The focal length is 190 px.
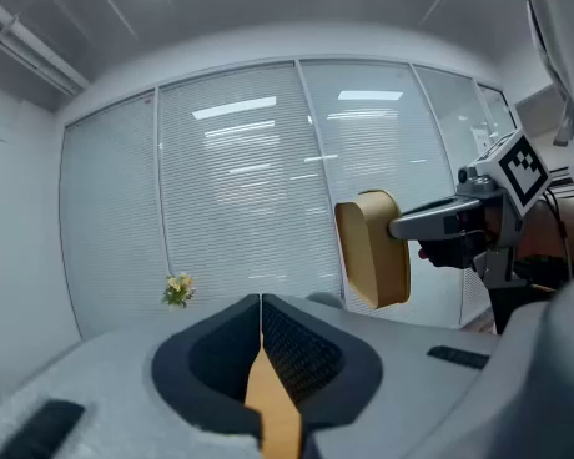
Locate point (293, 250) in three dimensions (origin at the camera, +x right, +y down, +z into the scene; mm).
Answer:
(42, 125, 1150)

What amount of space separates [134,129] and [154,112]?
7.74 inches

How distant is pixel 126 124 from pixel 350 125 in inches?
64.95

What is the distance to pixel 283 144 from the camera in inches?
43.92

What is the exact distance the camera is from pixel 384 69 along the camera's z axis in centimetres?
119.2

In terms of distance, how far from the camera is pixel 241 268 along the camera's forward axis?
1120 mm

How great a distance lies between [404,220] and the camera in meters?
0.20

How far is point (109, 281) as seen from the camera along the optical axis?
998mm

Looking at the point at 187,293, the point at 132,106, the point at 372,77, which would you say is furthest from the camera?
the point at 372,77

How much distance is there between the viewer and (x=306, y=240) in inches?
45.51

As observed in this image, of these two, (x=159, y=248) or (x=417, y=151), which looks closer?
(x=159, y=248)

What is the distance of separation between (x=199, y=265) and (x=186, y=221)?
28.5 centimetres

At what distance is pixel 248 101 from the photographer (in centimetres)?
107.7

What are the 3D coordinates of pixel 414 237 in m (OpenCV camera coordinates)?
(0.145, 0.012, 0.198)

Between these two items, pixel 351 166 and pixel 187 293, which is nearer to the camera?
pixel 187 293

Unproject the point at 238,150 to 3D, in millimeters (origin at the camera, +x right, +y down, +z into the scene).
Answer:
(-296, -498, 1085)

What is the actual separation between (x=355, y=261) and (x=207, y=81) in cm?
149.1

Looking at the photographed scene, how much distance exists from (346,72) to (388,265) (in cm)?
158.0

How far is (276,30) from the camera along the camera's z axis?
3.441ft

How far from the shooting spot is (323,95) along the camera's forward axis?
3.719 feet

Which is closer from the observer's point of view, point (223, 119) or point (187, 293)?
point (187, 293)

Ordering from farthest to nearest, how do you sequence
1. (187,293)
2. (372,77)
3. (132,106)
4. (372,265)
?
1. (372,77)
2. (132,106)
3. (187,293)
4. (372,265)

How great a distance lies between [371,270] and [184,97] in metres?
1.51
